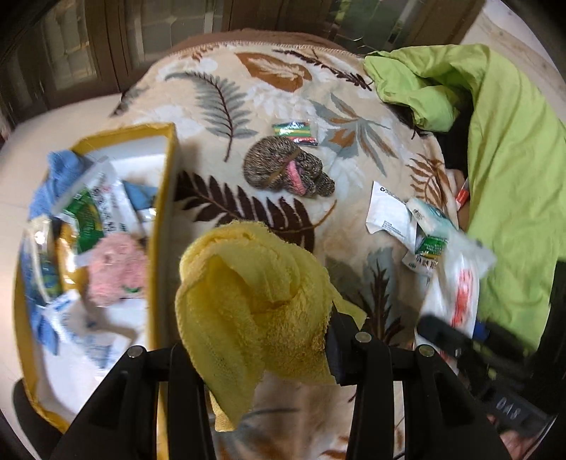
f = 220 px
### Check whether the distance from the camera to the crumpled yellow terry-cloth towel at (248, 294) exceeds 200 millimeters.
nope

### Check whether the distance from the camera to the yellow-rimmed cardboard box at (166, 198) exceeds 68 millimeters.
yep

### Check whether the distance from the camera to the surface at (343, 333) exceeds 100 millimeters.
nope

### Check whether the distance from the camera to the surface at (369, 237) exceeds 100 millimeters.
yep

### Check whether the distance from the camera to the surface at (189, 162) exceeds 95 millimeters.
yep

### Check whether the distance from the camera to the surface at (376, 276) exceeds 100 millimeters.
yep

